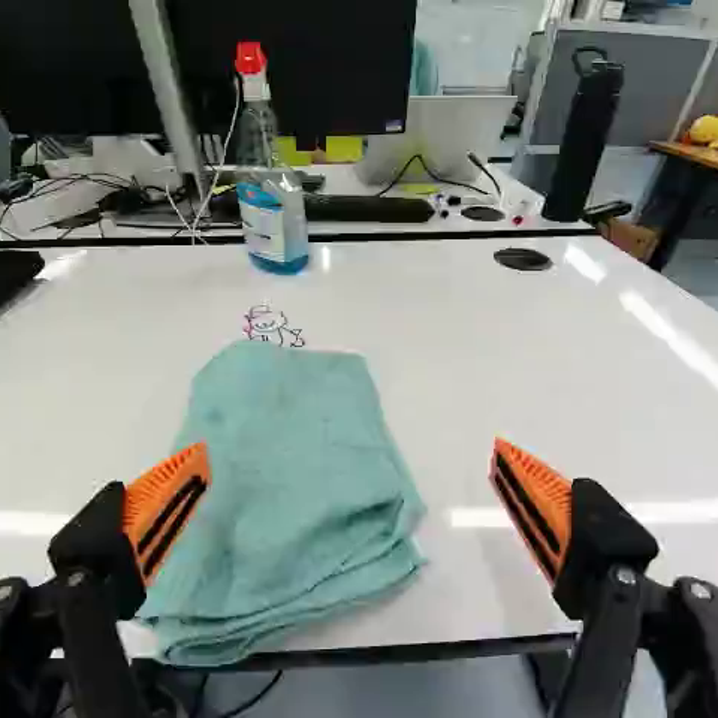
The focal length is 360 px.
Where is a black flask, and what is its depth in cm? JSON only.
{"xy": [584, 136], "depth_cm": 63.8}
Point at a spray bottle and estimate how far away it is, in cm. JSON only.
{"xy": [271, 187], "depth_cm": 47.9}
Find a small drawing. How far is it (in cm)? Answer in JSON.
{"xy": [271, 325], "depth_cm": 44.2}
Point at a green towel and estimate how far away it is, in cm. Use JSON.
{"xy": [286, 488], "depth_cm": 23.3}
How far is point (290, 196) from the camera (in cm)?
48.6
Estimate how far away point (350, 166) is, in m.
1.08
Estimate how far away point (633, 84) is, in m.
1.72
